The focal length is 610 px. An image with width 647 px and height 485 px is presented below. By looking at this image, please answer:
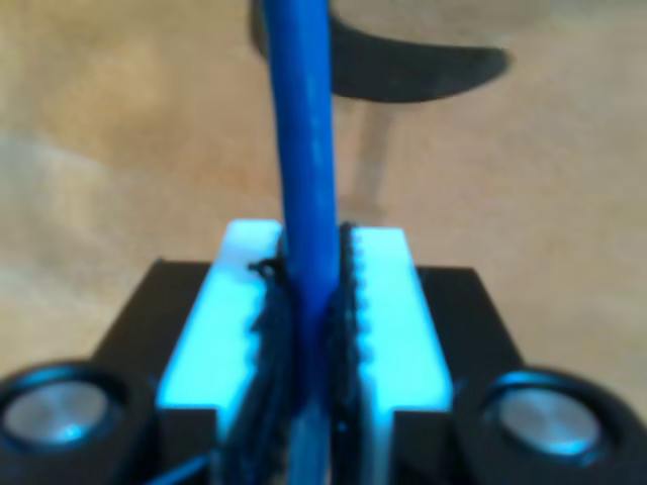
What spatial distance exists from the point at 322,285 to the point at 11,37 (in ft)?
0.562

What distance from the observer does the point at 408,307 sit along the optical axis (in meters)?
0.086

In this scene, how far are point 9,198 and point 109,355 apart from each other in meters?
0.183

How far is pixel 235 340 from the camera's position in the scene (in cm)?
7.8

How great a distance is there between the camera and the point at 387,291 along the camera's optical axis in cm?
8.9

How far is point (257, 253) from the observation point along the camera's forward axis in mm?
100

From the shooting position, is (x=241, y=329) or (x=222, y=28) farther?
(x=222, y=28)

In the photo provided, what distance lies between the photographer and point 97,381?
6.5cm

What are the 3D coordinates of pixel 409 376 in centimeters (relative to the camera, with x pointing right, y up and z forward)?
(0.9, -1.6, 7.2)

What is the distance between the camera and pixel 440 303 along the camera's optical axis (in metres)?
0.087

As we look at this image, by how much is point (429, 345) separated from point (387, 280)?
0.017m

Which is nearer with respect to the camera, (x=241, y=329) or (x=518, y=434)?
(x=518, y=434)

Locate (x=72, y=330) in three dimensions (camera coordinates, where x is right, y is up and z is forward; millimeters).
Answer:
(-105, -37, 252)

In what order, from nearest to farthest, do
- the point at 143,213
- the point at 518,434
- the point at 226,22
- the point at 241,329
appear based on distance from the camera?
the point at 518,434 < the point at 241,329 < the point at 226,22 < the point at 143,213

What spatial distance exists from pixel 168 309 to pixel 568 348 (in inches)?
7.21

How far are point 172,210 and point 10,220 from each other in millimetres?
63

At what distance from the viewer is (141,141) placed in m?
0.218

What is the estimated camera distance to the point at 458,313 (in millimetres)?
85

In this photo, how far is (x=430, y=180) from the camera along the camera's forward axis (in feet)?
0.686

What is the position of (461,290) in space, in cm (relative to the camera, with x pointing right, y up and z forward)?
(1.9, -0.7, 9.1)

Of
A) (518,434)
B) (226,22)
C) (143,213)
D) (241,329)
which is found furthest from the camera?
(143,213)

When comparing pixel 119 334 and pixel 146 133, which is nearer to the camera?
pixel 119 334
